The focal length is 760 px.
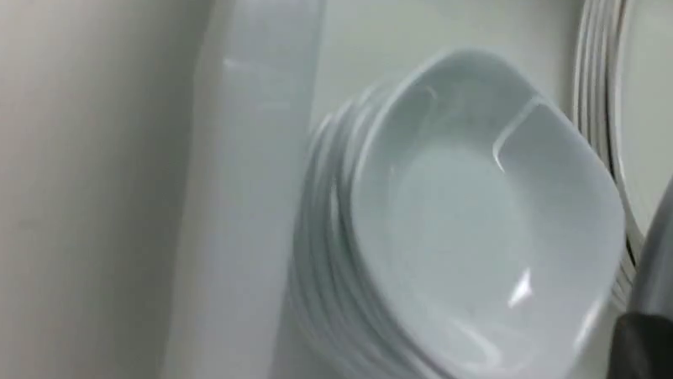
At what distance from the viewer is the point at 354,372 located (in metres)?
0.268

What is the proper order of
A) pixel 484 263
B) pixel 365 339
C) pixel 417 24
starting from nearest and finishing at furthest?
pixel 365 339
pixel 484 263
pixel 417 24

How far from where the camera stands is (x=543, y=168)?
311 millimetres

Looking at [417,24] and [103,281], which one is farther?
[417,24]

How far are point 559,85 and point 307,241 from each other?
24.1 cm

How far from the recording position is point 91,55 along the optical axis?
12.63 inches

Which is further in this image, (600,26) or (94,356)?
(600,26)

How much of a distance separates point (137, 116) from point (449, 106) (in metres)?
0.129

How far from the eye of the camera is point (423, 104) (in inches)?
11.41

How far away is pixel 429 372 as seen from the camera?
0.245 metres

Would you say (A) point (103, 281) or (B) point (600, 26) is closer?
(A) point (103, 281)

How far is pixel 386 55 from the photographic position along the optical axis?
1.273 feet

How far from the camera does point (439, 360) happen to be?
0.802 ft

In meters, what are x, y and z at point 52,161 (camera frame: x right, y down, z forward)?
(-0.109, -0.011, 0.305)

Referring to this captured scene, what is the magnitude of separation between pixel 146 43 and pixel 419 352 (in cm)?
18.1

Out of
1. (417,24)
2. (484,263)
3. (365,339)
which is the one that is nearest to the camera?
(365,339)

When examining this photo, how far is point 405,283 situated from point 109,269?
0.395 feet

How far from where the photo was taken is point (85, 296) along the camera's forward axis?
0.299 m

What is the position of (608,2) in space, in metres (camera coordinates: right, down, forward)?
(0.156, -0.108, 0.425)

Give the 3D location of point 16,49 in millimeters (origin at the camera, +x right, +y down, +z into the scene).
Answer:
(-123, -54, 306)

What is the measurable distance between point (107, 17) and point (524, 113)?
178 millimetres

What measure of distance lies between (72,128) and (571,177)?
0.201m

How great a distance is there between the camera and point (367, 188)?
0.861 ft
